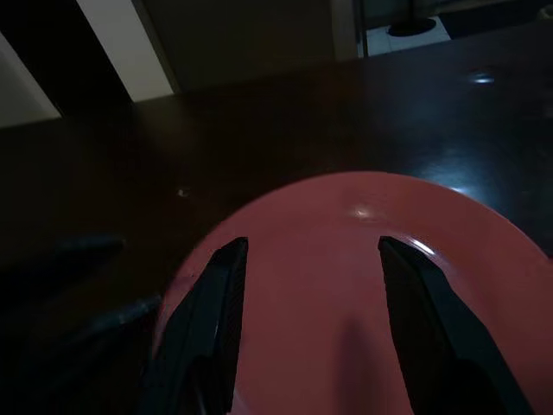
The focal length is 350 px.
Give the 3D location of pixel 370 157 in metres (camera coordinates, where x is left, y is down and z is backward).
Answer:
(-0.085, -0.040, -0.319)

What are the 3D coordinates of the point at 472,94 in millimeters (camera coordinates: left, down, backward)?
(-199, -108, -356)

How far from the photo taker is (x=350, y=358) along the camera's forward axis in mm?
170

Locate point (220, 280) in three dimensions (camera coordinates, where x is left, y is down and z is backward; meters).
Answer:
(0.013, 0.018, -0.080)

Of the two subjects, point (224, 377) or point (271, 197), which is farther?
point (271, 197)

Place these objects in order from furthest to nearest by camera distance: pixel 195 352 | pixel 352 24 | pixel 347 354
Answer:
pixel 352 24
pixel 347 354
pixel 195 352

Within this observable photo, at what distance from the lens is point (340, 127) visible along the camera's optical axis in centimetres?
37.1

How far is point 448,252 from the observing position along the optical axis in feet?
0.686

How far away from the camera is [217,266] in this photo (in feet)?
0.281

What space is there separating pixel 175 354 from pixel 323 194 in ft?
0.663

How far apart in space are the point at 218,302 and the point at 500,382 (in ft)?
0.179

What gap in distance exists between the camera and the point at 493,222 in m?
0.200

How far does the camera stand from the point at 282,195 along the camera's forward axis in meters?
0.258

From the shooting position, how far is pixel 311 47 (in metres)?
0.924

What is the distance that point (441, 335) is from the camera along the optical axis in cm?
6.8

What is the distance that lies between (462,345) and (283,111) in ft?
1.272

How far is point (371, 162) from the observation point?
1.026 ft

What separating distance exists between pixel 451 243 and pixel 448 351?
0.162 metres

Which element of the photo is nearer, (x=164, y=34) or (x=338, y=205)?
(x=338, y=205)

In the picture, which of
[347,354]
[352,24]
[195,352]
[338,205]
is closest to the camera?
[195,352]

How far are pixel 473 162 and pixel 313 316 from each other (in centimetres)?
18.8

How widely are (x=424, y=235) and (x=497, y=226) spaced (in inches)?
1.59

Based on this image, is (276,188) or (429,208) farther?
(276,188)
